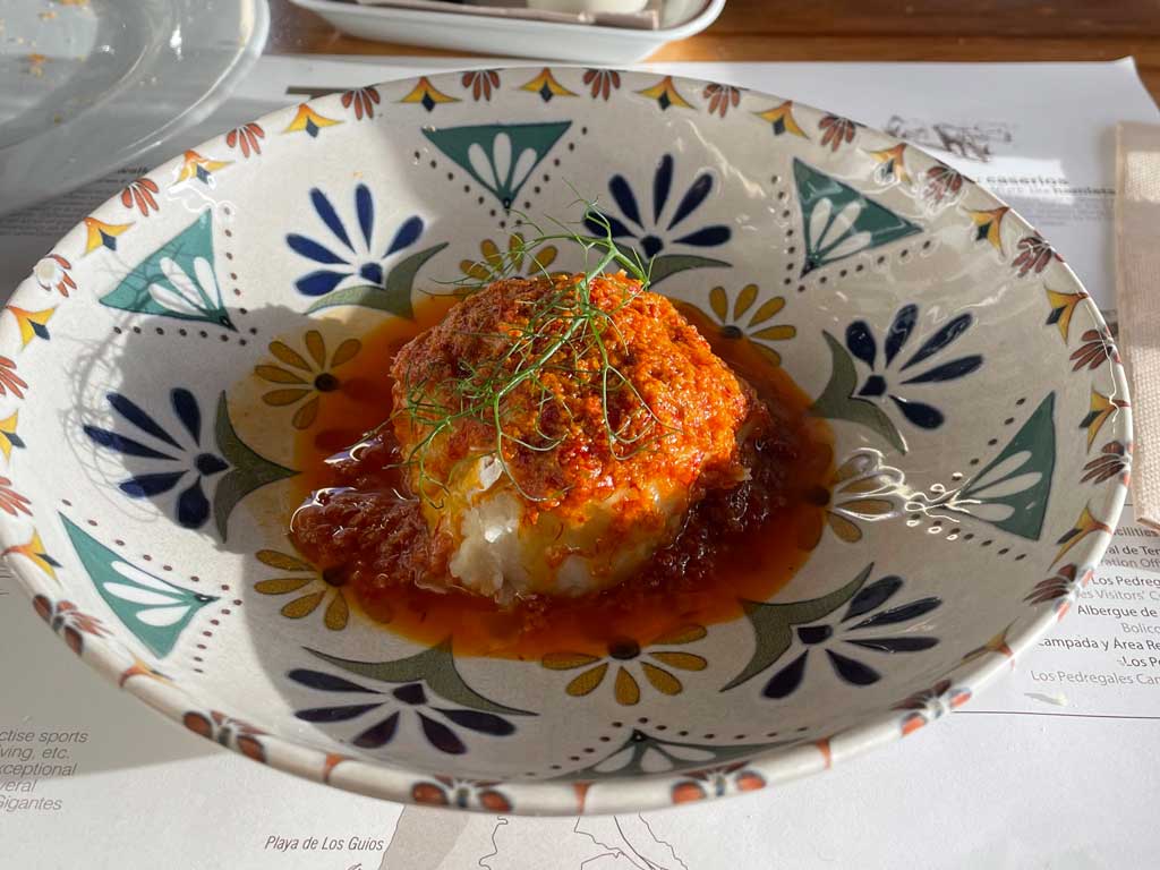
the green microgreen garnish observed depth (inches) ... 11.7
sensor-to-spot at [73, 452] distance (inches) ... 11.4
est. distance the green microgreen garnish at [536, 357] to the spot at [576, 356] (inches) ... 0.3
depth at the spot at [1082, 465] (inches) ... 11.0
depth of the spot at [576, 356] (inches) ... 11.7
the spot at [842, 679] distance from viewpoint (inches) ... 10.6
